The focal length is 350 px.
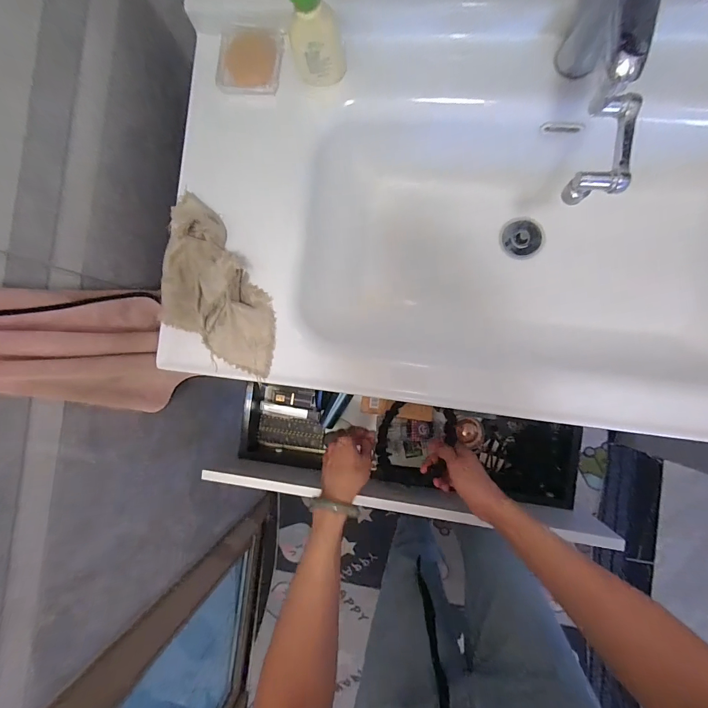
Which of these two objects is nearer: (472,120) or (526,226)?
(472,120)

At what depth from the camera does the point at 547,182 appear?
20.83 inches

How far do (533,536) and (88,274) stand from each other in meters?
0.633

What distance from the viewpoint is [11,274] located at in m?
0.368

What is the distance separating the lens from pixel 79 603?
51.0 cm

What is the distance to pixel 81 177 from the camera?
42.6cm

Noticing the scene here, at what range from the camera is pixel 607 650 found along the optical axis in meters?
0.336

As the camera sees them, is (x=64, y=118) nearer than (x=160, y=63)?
Yes

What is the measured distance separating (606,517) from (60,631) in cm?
142.2

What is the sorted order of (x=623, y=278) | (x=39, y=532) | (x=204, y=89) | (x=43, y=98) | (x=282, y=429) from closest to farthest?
1. (x=43, y=98)
2. (x=39, y=532)
3. (x=204, y=89)
4. (x=623, y=278)
5. (x=282, y=429)

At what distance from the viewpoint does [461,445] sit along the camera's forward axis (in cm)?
51.5

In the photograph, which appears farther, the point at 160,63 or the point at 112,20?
the point at 160,63

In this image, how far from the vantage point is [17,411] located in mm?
384

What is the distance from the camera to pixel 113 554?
0.568 meters

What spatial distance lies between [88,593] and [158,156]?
676 millimetres

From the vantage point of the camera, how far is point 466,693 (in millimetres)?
501

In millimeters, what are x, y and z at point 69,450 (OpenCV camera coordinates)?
(-372, 127, 460)

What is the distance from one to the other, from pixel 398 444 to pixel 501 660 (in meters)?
0.353

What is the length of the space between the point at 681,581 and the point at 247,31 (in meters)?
1.786

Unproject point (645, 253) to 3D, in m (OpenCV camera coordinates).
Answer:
(0.431, -0.149, 0.519)

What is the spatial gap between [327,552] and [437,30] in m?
0.667

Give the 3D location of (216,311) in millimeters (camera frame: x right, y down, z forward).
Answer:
(-183, -56, 466)

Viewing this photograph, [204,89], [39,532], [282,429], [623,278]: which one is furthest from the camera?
[282,429]
